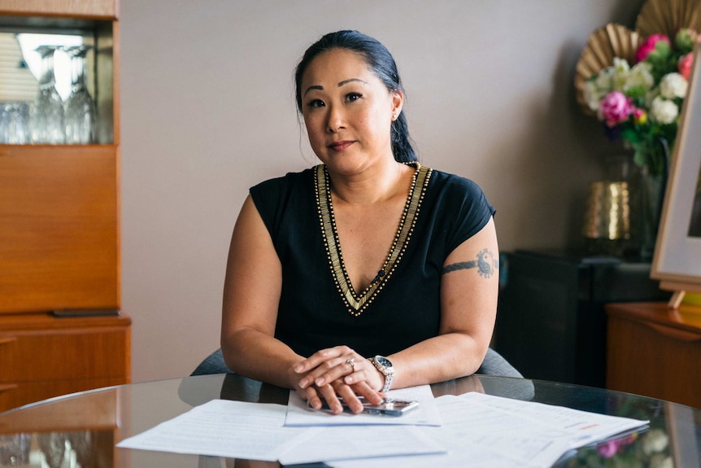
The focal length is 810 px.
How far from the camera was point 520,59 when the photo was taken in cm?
347

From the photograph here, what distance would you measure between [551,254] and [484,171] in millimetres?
463

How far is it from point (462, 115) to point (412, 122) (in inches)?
8.8

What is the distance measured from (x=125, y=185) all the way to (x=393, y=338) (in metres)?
1.53

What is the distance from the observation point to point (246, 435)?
120cm

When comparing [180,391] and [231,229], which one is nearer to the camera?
[180,391]

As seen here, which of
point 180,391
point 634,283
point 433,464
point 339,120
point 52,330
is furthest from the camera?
point 634,283

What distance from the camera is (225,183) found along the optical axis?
3.15 m

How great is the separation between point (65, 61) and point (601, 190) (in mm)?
2128

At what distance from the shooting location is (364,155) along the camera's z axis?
1959 millimetres

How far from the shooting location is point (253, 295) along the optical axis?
1896 millimetres

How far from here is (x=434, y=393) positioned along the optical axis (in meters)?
1.50

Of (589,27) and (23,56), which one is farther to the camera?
(589,27)

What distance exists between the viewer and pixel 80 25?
2791mm

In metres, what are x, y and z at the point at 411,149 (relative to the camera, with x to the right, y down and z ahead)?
(0.17, -0.24, 2.30)

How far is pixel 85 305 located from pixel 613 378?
192 centimetres

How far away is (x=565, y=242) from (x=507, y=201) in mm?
346

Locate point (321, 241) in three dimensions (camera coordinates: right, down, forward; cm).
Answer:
(-7, 2, 201)

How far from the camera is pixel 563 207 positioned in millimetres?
3586

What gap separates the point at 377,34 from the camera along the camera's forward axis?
329 centimetres

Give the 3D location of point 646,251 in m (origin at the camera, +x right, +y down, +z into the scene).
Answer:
(1.21, 0.07, 3.31)

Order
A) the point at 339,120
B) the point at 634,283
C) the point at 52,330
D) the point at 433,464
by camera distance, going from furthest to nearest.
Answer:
the point at 634,283 > the point at 52,330 > the point at 339,120 > the point at 433,464

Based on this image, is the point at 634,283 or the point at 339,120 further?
the point at 634,283
